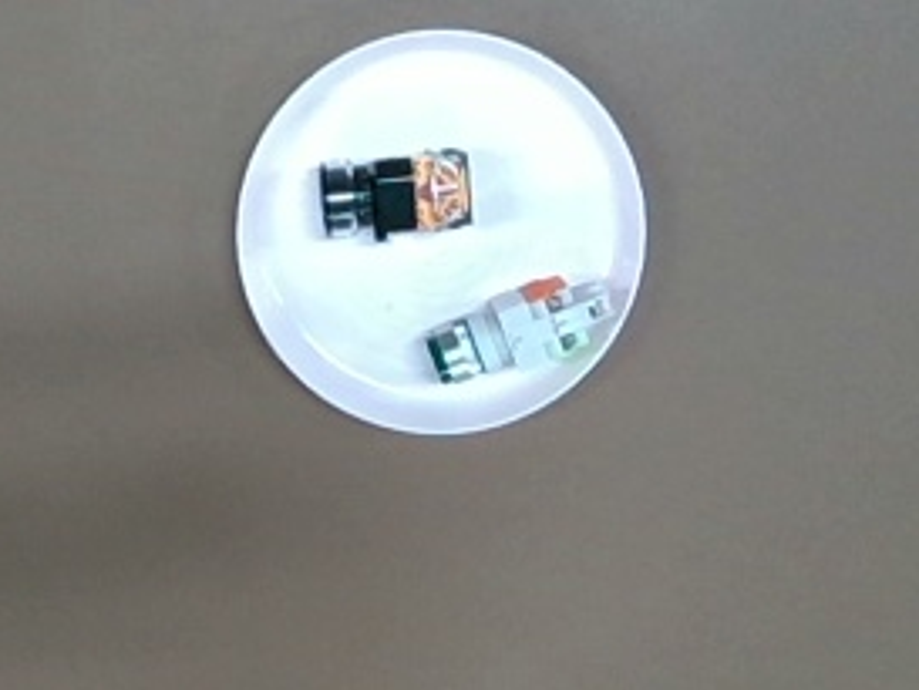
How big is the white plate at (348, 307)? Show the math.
Real size ≈ 18.5 cm
Edge pixels: (298, 376), (584, 90)
Size in pixels = √((584 − 298)² + (376 − 90)²) = 404 px
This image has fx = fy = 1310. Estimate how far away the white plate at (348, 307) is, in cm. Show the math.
Distance from the camera = focal length × real size ÷ size in pixels = 1310 × 18.5 ÷ 404 = 60.0 cm
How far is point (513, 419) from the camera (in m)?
0.604
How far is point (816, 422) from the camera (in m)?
0.610
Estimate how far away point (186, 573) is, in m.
0.641
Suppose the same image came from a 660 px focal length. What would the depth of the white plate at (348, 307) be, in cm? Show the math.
Distance from the camera = focal length × real size ÷ size in pixels = 660 × 18.5 ÷ 404 = 30.2 cm
